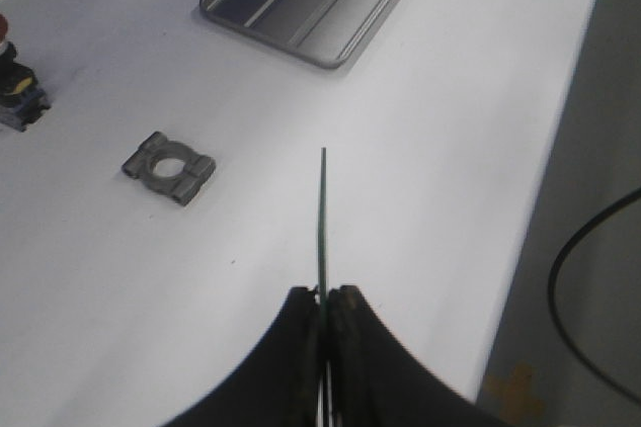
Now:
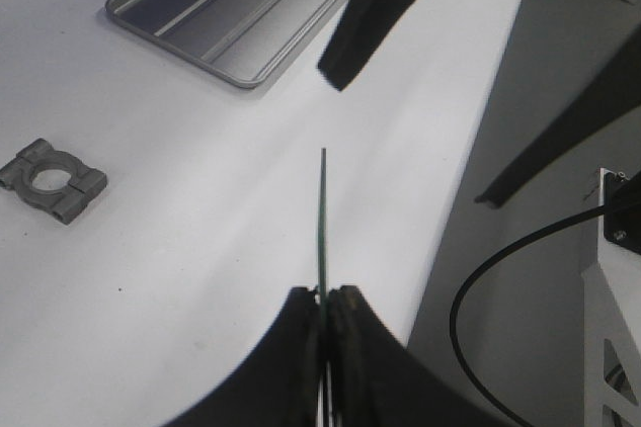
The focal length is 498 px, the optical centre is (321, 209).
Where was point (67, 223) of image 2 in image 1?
[184, 204]
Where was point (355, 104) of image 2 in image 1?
[440, 73]
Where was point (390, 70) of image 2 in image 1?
[474, 34]
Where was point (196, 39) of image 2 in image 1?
[282, 26]
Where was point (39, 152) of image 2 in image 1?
[157, 143]
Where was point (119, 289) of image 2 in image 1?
[232, 262]
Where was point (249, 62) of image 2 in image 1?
[332, 42]
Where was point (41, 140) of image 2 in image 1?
[157, 132]
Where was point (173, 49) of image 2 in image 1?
[262, 37]
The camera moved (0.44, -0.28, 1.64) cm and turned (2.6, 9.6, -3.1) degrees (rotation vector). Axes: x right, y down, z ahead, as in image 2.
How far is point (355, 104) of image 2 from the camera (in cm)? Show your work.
In image 1: (440, 73)
Lens distortion: small
With the camera's turn undone = (440, 73) rotated by (-2.6, -9.6, 3.1) degrees = (360, 104)
Disparity in x = 360 - 355 = 5 px, too small to triangulate
Estimated depth ≈ 44.2 cm
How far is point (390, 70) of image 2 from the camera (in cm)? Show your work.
In image 1: (474, 34)
Lens distortion: small
With the camera's turn undone = (474, 34) rotated by (-2.6, -9.6, 3.1) degrees = (393, 71)
Disparity in x = 393 - 390 = 3 px, too small to triangulate
Estimated depth ≈ 48.4 cm
